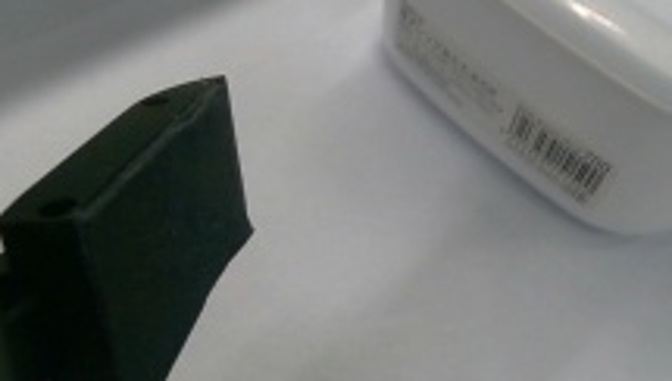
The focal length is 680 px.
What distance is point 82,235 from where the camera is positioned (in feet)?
0.240

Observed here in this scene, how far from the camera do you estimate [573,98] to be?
5.63 inches

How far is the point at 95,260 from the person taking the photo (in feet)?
0.245

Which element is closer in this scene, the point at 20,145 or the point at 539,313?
the point at 539,313

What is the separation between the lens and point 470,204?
17.5cm

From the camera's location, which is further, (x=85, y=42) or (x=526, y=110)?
(x=85, y=42)

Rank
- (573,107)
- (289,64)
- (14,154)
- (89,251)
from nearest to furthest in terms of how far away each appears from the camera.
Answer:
(89,251), (573,107), (14,154), (289,64)

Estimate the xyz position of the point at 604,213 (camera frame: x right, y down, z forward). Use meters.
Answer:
(0.067, 0.006, 0.163)

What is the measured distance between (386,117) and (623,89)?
74mm

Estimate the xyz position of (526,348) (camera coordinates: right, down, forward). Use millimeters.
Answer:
(44, 36, 154)

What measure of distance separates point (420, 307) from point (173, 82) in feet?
0.300

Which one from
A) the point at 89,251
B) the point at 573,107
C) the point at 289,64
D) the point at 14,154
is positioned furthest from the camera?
the point at 289,64

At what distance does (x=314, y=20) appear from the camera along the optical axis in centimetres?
20.9

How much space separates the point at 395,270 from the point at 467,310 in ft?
0.064

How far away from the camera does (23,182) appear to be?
0.570 ft

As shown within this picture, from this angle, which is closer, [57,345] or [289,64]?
[57,345]

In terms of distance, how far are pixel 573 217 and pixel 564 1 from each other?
0.066 m

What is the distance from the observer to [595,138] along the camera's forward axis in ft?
0.479

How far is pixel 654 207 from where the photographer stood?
0.508 ft

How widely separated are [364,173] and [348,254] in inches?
0.94

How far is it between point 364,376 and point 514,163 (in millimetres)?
66

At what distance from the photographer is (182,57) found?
19.8 centimetres

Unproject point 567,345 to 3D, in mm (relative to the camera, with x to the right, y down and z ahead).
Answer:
(54, 36, 154)
